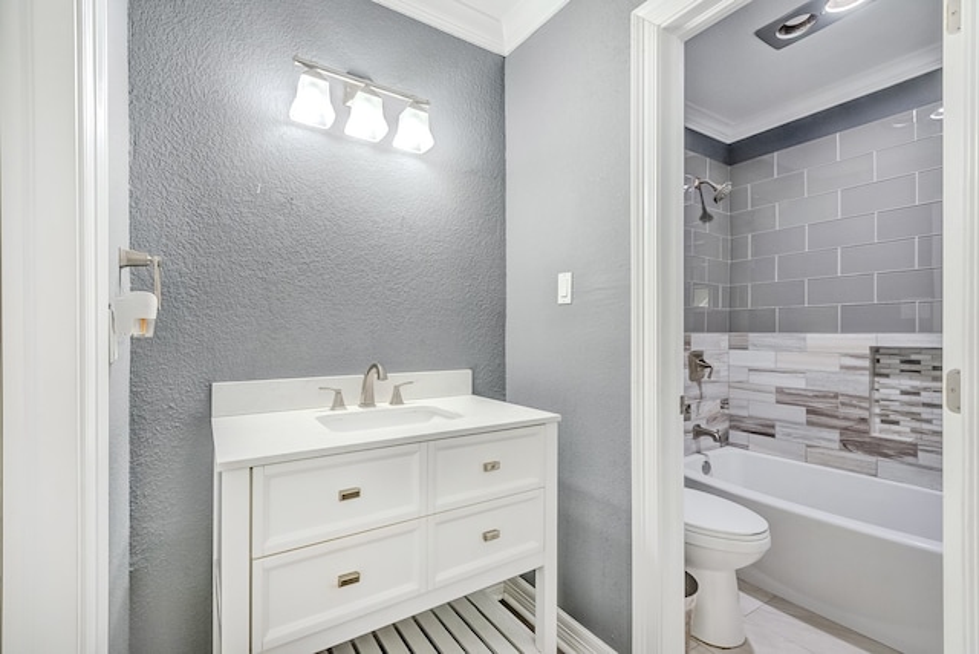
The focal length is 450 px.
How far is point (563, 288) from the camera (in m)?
1.633
